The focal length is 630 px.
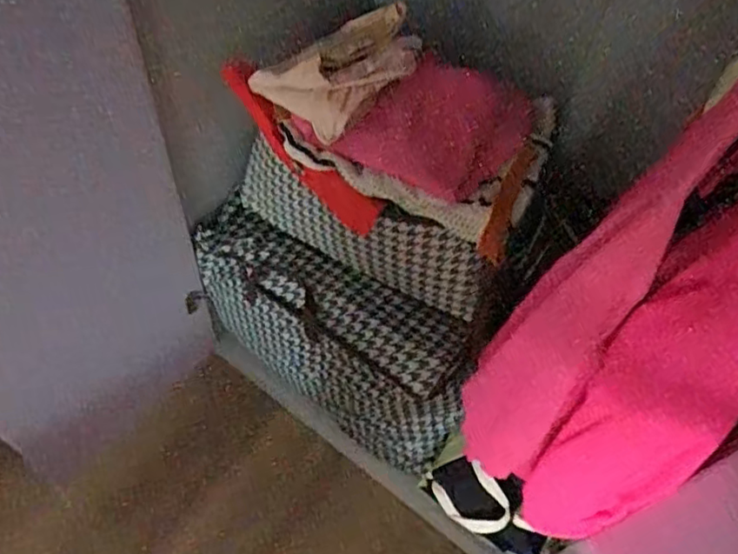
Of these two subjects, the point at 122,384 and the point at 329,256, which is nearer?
the point at 329,256

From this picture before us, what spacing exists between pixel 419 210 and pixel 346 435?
58.6 cm

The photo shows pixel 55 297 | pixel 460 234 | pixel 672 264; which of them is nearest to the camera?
pixel 672 264

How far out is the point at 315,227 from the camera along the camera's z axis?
0.879 metres

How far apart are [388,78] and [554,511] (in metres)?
0.572

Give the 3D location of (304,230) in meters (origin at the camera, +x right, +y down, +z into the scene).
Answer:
(-0.093, -0.067, 0.908)

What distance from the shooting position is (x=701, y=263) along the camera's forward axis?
44.5cm

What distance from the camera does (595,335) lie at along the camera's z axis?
52.6 cm

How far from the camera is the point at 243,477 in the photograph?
1265 mm

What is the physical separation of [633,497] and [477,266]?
31.4 cm

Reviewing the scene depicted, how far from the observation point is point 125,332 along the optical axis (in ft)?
3.595

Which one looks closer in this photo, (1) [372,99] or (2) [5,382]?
(1) [372,99]

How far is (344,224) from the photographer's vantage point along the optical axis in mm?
826

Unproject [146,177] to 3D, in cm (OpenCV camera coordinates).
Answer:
(-31.4, -14.0, 88.2)

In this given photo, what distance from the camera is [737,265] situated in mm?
437

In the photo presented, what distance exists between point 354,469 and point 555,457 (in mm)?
683

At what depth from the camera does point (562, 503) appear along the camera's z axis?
75.1 centimetres

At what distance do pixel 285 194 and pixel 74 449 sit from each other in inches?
27.31

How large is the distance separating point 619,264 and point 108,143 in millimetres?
642

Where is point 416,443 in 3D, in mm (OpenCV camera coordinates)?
(79, 276, 1041)

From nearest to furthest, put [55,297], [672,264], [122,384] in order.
[672,264]
[55,297]
[122,384]

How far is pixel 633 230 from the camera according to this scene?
1.520 ft

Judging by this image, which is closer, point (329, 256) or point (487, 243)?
point (487, 243)
